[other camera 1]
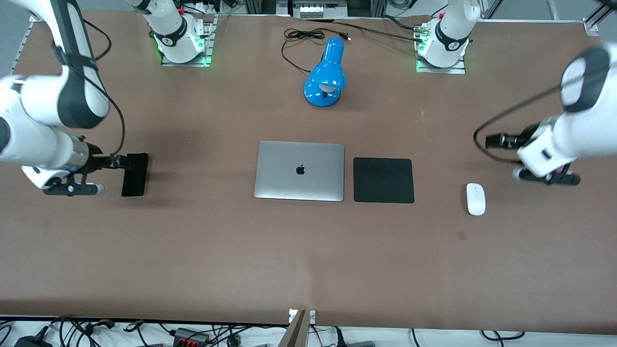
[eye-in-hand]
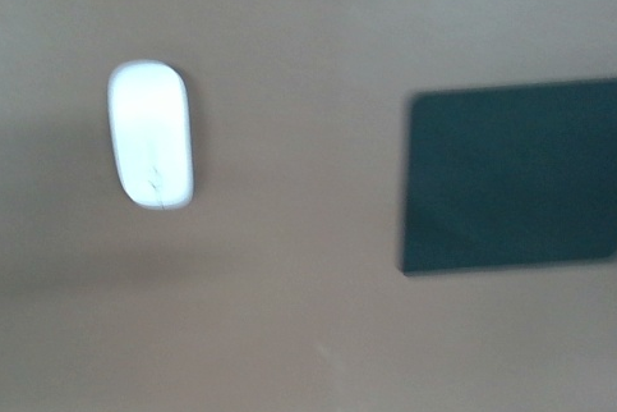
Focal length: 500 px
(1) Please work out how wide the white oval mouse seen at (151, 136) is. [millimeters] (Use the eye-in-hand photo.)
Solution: 65 millimeters
